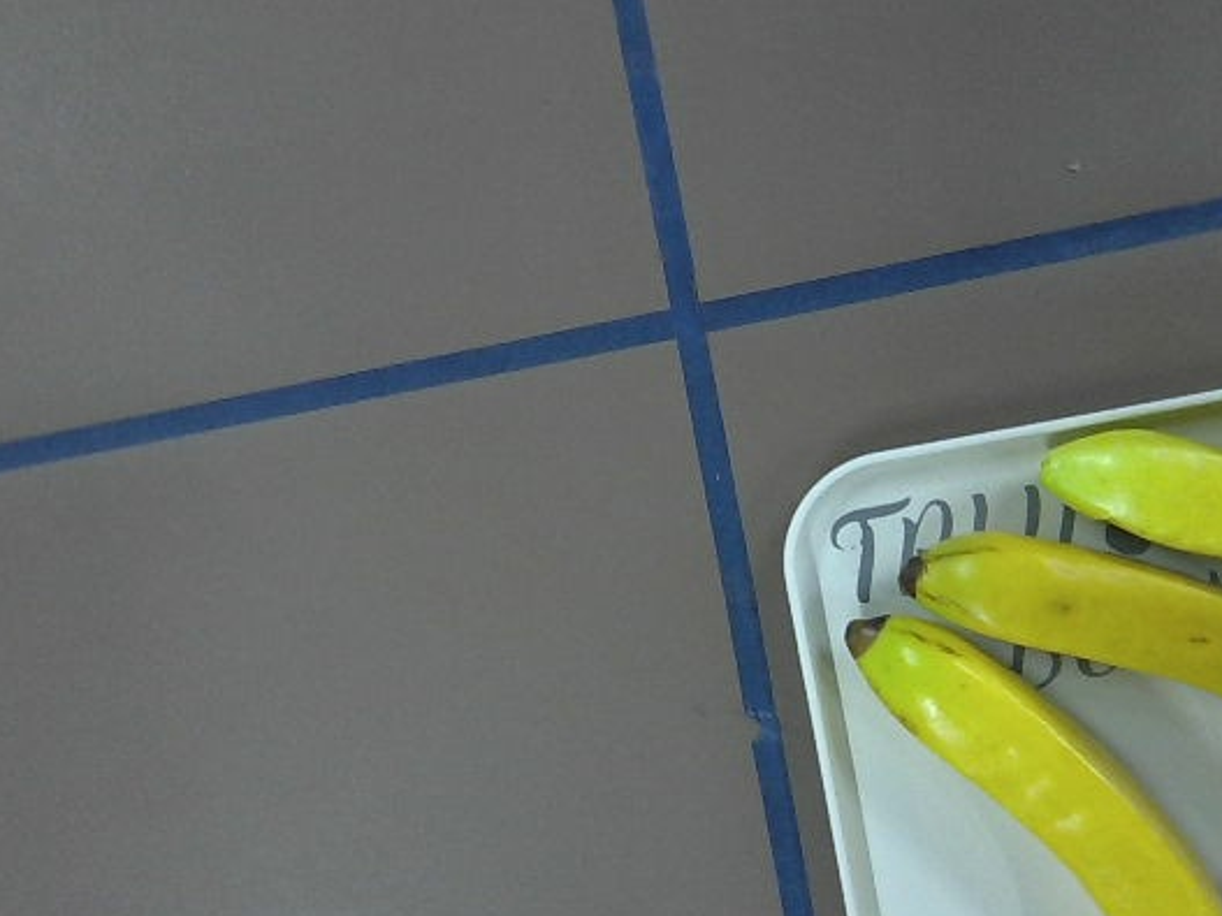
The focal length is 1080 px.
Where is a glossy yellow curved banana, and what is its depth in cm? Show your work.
Location: (1197, 497)
Endpoints: (1192, 549), (1216, 448)
Size in pixels = √((1216 − 1192)² + (549 − 448)²) = 104 px
Real size ≈ 3.0 cm
Depth = focal length × real size / size in pixels = 1080 × 3.0 / 104 = 31.2 cm
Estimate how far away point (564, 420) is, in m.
0.35
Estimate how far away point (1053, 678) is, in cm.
34.7
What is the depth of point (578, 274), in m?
0.35
